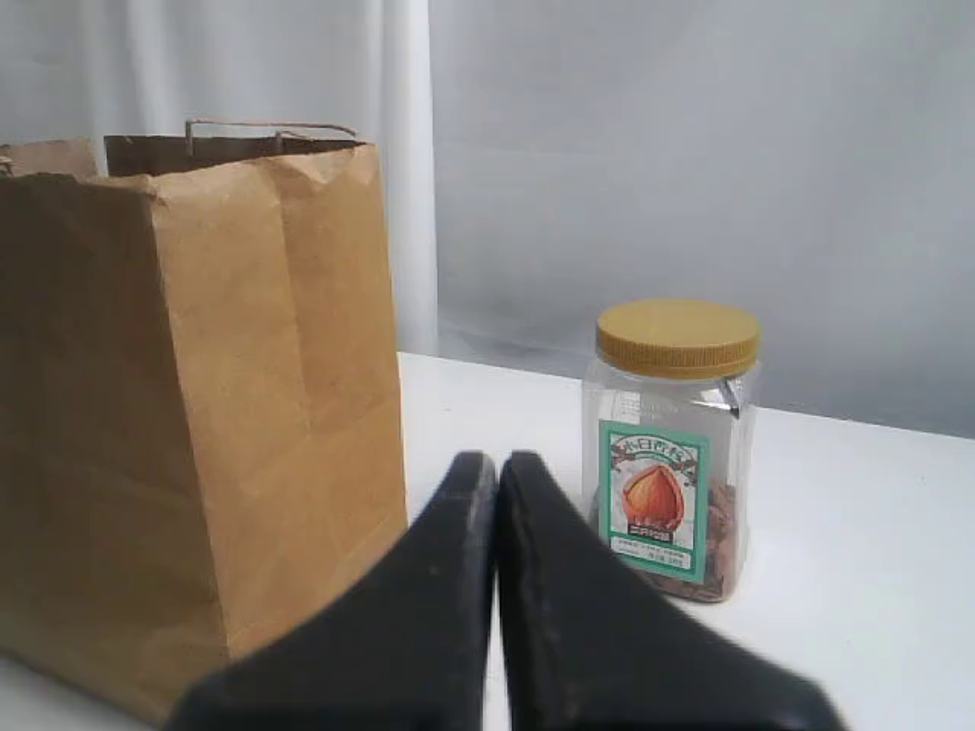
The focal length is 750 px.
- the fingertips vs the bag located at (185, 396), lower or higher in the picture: lower
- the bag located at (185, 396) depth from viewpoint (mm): 292
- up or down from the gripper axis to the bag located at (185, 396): down
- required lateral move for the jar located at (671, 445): right
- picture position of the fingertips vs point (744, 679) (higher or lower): higher
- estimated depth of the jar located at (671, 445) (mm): 422
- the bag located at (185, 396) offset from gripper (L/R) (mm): 116 left
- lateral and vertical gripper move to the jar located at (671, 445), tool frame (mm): 105 right, then 131 down
